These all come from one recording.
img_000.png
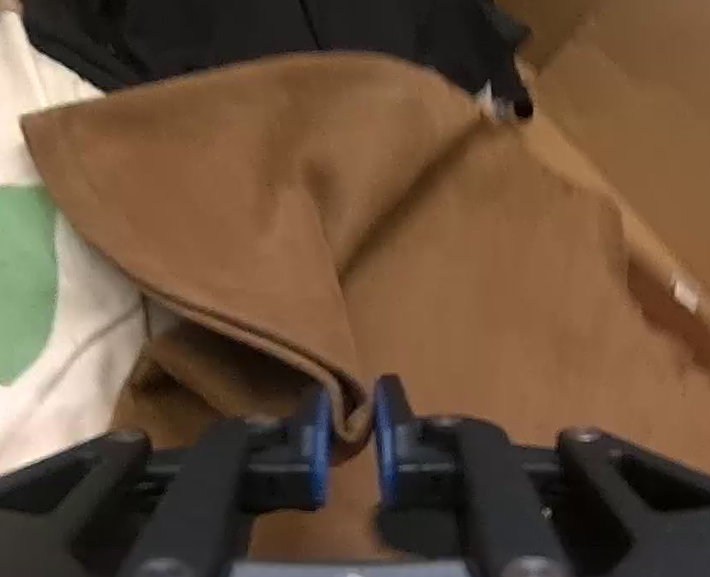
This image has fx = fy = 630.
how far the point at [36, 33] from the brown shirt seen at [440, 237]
Roughly 234mm.
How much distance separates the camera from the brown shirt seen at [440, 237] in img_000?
Roughly 325mm.
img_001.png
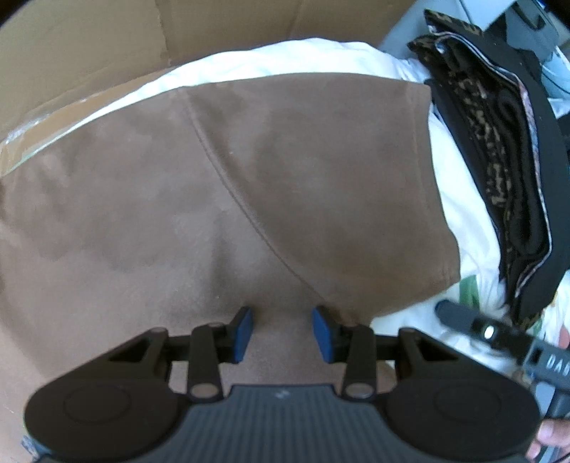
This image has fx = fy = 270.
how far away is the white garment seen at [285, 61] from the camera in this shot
Roughly 174mm.
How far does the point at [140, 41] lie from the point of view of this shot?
Roughly 141mm.
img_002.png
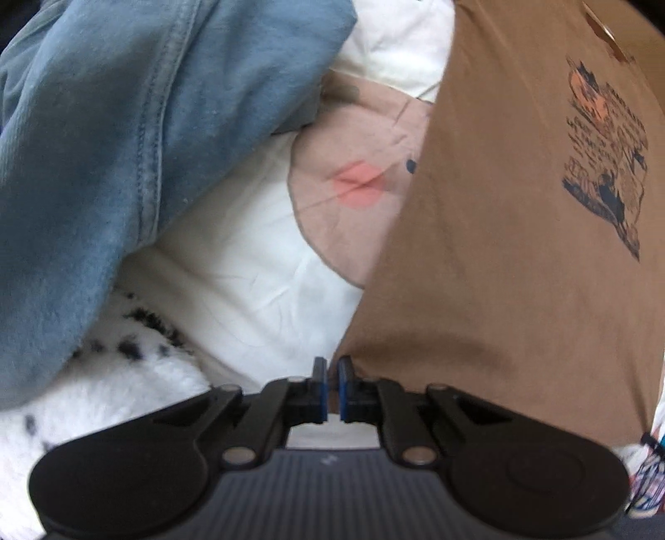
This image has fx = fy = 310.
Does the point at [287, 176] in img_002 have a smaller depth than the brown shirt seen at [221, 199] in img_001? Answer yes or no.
No.
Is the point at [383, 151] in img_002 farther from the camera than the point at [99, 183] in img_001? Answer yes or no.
Yes.
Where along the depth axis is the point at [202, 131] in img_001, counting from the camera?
Roughly 158mm.
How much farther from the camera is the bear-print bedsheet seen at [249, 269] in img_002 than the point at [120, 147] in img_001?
76mm.
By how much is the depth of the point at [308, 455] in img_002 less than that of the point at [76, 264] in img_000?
161mm.
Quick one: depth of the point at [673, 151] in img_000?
Roughly 549mm.
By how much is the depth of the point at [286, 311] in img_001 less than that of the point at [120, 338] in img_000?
69mm.
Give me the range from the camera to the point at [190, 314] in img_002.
Roughly 212mm.
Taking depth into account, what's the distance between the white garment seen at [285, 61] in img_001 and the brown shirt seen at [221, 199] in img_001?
Roughly 127mm.
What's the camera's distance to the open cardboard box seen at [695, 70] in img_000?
Roughly 503mm.
